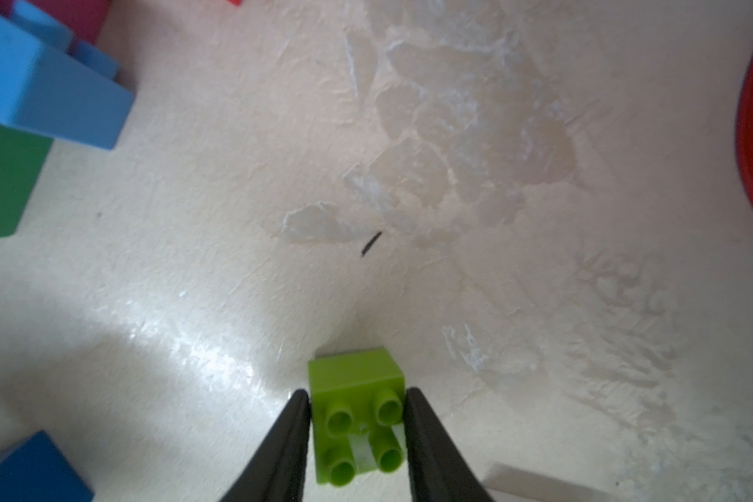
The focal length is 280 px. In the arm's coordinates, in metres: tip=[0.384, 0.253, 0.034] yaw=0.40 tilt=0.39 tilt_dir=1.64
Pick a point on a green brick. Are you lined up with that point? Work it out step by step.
Green brick: pixel (354, 382)
Where the gripper would land: (359, 409)
Error right in the picture: about -0.003 m
Error up in the picture: about 0.012 m
Picture right, in the arm's axes = (cos(yaw), sin(yaw)) = (cos(0.40), sin(0.40)) = (0.921, 0.389)
Picture up, in the arm's axes = (-sin(yaw), cos(yaw)) = (-0.389, 0.921)
Move = error right * picture right + error up * picture up = -0.003 * (0.921, 0.389) + 0.012 * (-0.389, 0.921) = (-0.007, 0.010) m
Target = tip + move = (0.384, 0.253) + (-0.007, 0.010) = (0.377, 0.263) m
Length of the move = sqrt((-0.007)^2 + 0.010^2) = 0.012 m
Lined up (within 0.02 m)? 0.012 < 0.02, so yes
